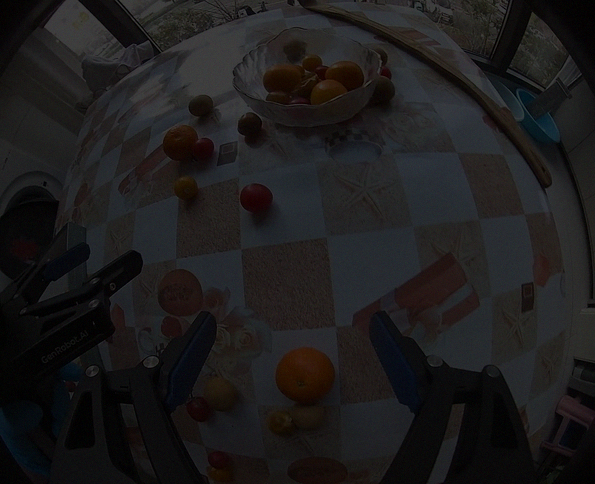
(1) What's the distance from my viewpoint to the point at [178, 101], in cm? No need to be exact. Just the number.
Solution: 23
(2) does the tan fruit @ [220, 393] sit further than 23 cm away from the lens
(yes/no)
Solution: No.
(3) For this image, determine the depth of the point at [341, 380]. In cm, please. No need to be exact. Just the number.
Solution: 15
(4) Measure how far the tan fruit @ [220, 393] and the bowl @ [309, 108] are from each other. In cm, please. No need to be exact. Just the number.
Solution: 22
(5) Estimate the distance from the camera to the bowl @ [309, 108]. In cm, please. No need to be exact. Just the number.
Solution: 14
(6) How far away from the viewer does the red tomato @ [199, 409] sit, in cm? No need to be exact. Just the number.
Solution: 15
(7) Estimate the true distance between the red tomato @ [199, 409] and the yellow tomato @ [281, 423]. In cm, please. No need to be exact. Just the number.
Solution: 7
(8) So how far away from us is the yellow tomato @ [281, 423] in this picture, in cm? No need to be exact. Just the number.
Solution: 13
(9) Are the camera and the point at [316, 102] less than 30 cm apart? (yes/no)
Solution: Yes.
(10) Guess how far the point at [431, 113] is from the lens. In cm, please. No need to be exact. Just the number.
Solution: 16
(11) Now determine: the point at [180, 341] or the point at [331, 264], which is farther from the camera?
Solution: point at [331, 264]
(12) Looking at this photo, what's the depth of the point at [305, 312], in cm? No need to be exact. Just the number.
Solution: 16
